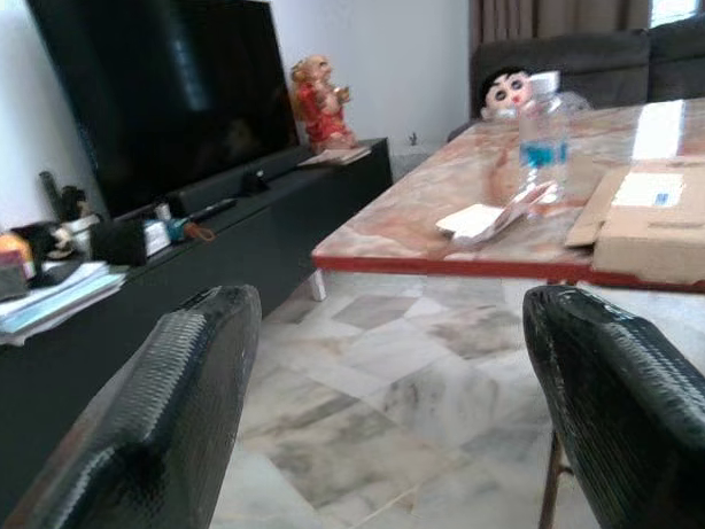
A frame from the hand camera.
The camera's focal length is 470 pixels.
the surface at (x=14, y=302) distance from viewpoint: 802 millimeters
the surface at (x=413, y=389) distance from viewpoint: 1299 millimeters
the surface at (x=297, y=497) distance from viewpoint: 1037 millimeters
the surface at (x=655, y=181) distance from viewpoint: 488 millimeters
the surface at (x=77, y=231) distance from viewpoint: 1183 millimeters
the surface at (x=334, y=445) distance from viewpoint: 1155 millimeters
camera range to the surface at (x=650, y=333): 68 millimeters
the surface at (x=297, y=497)–the surface at (x=334, y=445) distance: 158 millimeters
